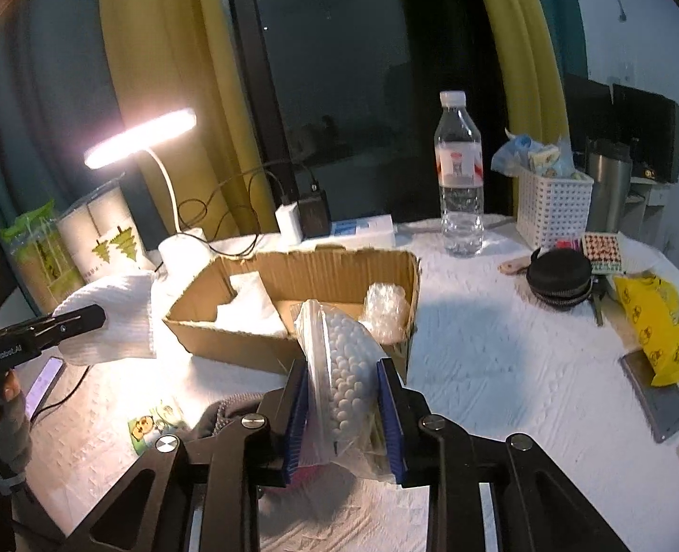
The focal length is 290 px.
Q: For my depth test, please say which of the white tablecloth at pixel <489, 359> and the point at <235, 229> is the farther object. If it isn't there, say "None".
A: point at <235, 229>
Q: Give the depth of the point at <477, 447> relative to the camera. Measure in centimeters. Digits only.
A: 6.4
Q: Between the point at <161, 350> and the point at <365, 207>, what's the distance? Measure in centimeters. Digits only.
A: 76.1
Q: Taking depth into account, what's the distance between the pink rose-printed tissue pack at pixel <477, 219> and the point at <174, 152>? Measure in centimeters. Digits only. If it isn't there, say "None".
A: None
